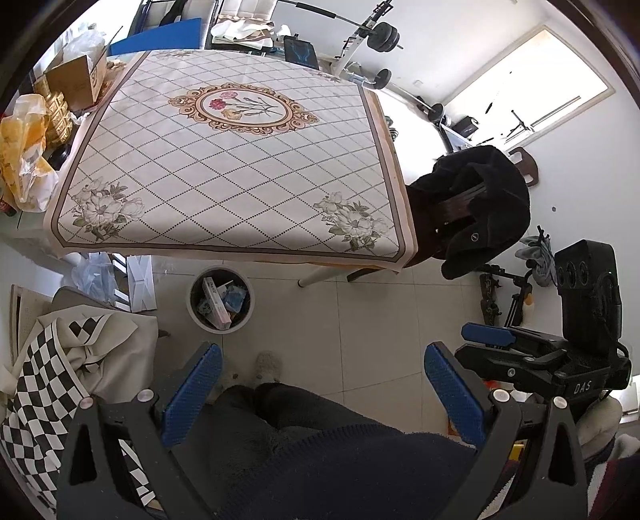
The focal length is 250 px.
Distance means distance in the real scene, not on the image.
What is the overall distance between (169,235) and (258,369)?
2.758ft

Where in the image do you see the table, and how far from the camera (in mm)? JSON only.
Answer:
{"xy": [224, 159], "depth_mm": 405}

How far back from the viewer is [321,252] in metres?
0.461

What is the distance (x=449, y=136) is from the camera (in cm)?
228.7

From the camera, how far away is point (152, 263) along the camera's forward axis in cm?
91.5

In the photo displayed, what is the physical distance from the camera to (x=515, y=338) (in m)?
0.180

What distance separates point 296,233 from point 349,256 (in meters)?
0.123

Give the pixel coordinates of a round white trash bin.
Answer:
(196,315)

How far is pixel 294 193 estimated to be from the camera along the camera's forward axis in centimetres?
45.2

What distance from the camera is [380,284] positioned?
143.8 centimetres

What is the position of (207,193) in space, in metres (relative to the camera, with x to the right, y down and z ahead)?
(-0.195, -0.131, 0.376)

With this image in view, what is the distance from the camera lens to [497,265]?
1880 mm

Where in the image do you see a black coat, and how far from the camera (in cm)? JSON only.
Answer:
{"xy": [480, 208], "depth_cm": 85.3}

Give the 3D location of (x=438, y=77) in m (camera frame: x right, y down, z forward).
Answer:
(1.266, -2.117, 1.889)

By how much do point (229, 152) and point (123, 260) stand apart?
2.425ft

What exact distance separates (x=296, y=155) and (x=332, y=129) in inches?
6.28

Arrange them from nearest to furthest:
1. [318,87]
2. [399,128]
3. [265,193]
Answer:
[265,193] < [318,87] < [399,128]

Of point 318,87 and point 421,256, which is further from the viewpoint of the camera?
point 421,256

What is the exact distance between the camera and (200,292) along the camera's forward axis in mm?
806

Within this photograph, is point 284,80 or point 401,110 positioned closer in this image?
point 284,80
